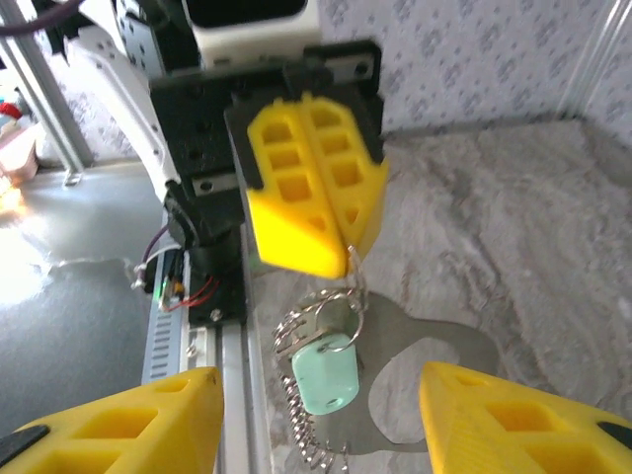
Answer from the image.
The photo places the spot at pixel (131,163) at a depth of 0.717 m.
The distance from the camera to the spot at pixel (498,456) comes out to 0.056 m.
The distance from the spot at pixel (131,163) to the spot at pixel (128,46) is 0.490 m.
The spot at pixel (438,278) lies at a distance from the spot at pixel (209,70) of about 0.430 m.
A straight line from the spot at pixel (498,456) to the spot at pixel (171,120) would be 0.151 m long.
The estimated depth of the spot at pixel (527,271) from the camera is 0.517 m.
